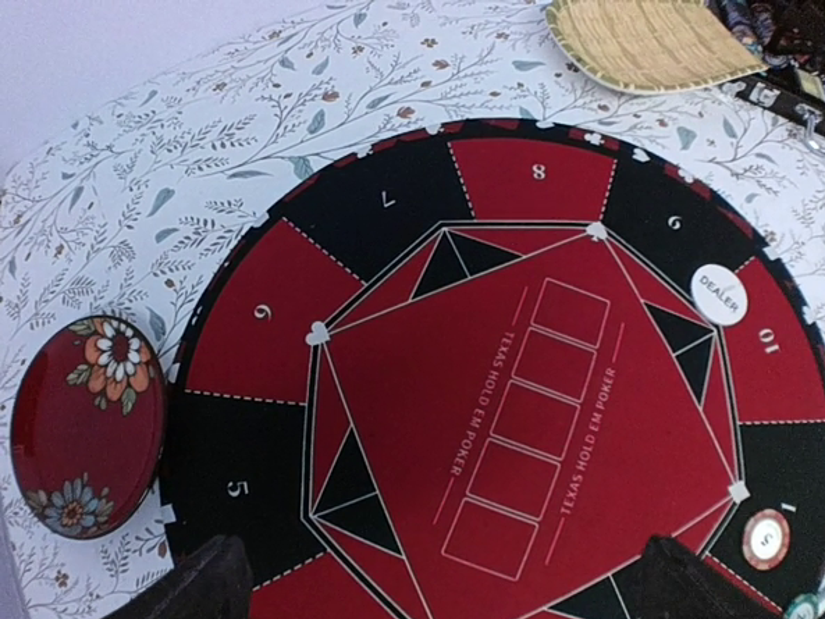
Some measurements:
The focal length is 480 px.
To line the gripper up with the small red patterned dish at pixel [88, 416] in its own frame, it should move 250 mm to the left and 84 mm down.
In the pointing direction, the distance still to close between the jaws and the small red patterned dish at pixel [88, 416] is 151 mm.
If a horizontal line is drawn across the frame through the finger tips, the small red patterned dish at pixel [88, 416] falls above it.
